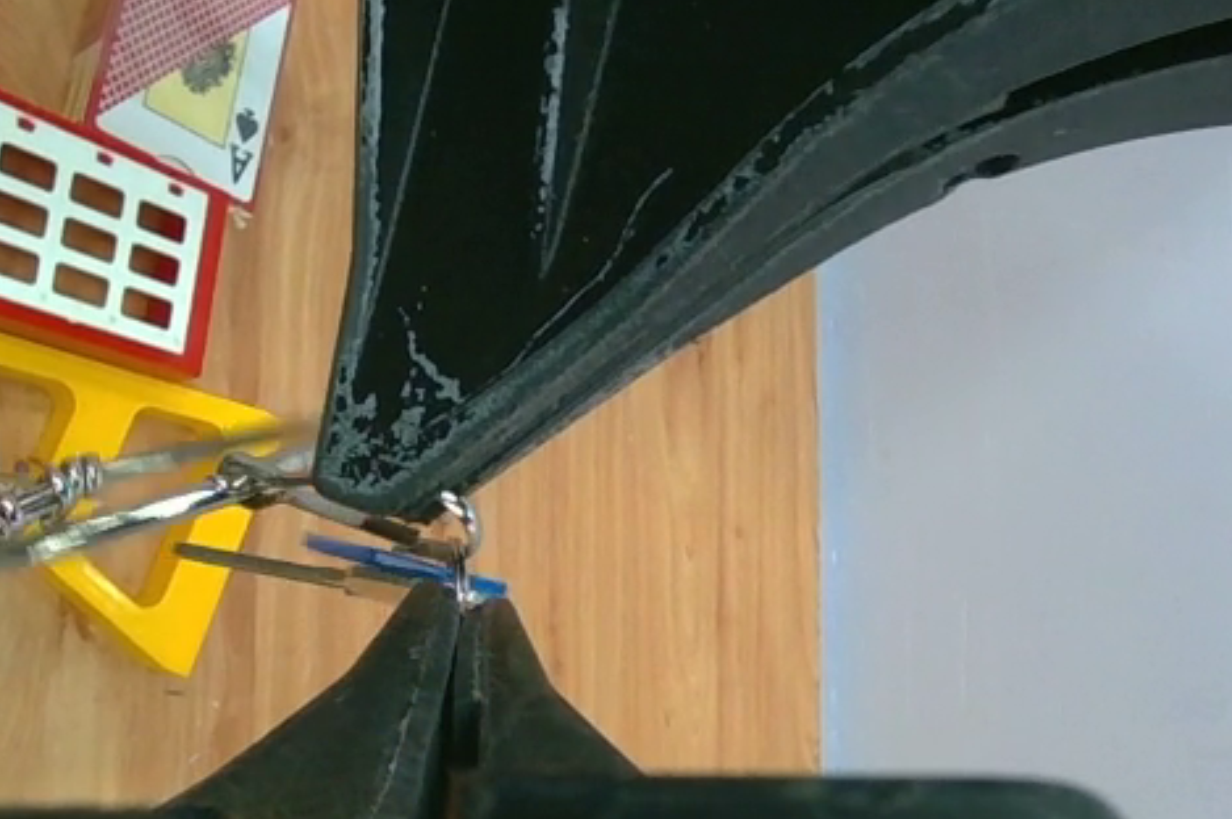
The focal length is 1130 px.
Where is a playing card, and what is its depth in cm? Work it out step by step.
Location: (187, 11)
Opposite edges: (86, 16), (277, 73)
Span in the image = sqrt((277 - 86)^2 + (73 - 16)^2) = 199 px
Physical span: about 6.7 cm
Distance from the camera = focal length * physical span / span in the image = 1130 * 6.7 / 199 = 38.0 cm
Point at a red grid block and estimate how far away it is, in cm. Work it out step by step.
Location: (32, 234)
Opposite edges: (15, 335), (64, 123)
Span in the image = sqrt((64 - 15)^2 + (335 - 123)^2) = 218 px
Physical span: about 6.5 cm
Distance from the camera = focal length * physical span / span in the image = 1130 * 6.5 / 218 = 33.7 cm
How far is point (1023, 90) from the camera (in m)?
0.109
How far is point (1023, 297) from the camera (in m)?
0.668
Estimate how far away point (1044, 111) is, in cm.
11.0
